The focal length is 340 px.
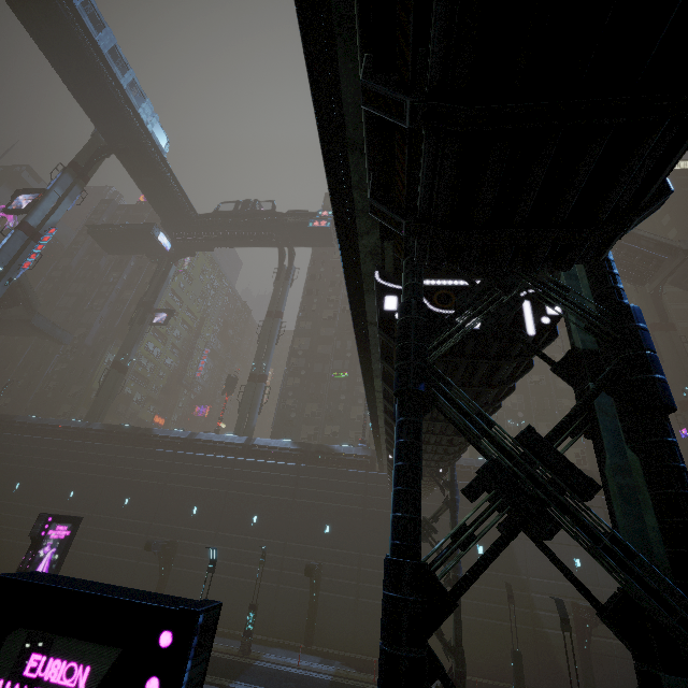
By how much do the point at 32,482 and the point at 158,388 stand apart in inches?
1342

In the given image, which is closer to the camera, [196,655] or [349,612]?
[196,655]

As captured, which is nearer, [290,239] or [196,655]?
[196,655]

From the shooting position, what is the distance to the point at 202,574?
27.0m

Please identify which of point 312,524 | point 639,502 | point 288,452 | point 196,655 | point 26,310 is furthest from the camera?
point 26,310

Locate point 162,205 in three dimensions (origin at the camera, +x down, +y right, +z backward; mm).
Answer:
(-17907, -23481, -44594)

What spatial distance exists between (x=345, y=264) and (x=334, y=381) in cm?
3784

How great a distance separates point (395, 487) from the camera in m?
3.68

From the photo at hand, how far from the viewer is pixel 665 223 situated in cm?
5388

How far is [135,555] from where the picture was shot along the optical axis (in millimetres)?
28250

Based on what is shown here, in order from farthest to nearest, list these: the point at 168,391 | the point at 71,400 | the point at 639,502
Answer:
the point at 168,391
the point at 71,400
the point at 639,502

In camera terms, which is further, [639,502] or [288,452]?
[288,452]

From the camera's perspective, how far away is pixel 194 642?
121 inches

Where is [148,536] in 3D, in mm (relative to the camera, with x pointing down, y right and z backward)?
(16171, -16351, -28828)

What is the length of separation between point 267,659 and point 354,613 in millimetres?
6940

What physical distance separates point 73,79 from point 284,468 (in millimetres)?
41324

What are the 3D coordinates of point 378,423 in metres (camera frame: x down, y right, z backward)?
(4.03, 1.78, -17.53)

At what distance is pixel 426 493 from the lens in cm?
2503

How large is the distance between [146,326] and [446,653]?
4747 cm

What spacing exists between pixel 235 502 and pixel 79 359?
1590 inches

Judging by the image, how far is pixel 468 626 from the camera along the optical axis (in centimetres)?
2353

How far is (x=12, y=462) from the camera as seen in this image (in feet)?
111

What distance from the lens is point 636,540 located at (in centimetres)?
377
